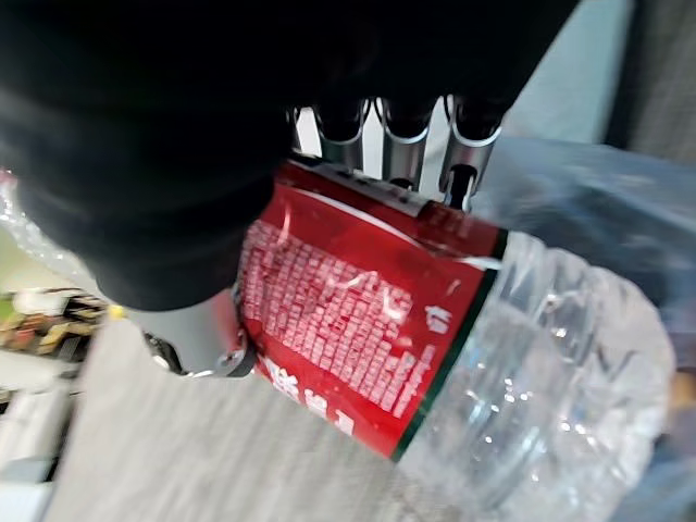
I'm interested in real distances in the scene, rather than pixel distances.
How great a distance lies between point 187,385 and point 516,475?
129.6 cm

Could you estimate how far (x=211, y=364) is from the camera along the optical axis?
0.10 metres

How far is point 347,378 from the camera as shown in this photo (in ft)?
0.30

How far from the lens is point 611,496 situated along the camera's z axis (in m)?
0.08

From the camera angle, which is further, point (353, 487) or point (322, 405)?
point (353, 487)

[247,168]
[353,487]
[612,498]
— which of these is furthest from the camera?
[353,487]

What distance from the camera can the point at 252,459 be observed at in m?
0.78

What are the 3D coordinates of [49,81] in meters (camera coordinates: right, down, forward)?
(-0.032, -0.022, 0.038)

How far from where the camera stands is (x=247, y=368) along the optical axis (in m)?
0.11

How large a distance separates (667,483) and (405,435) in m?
0.09

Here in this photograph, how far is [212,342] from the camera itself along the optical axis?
93mm

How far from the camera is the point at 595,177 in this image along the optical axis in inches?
7.06

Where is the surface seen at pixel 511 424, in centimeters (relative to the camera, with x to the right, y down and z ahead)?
(4.2, 3.4, 7.9)

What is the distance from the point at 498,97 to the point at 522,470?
0.09 m

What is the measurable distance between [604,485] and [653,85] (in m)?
0.61

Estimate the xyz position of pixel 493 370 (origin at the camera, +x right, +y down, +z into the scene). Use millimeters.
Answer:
(37, 22, 79)

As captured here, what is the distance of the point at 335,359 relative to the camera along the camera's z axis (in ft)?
0.30

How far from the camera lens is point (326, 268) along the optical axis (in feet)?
0.30

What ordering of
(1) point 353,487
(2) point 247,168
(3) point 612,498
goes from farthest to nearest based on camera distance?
(1) point 353,487
(3) point 612,498
(2) point 247,168

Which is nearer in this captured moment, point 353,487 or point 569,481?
point 569,481

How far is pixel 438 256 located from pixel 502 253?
16 millimetres

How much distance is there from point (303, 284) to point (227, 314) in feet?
0.07
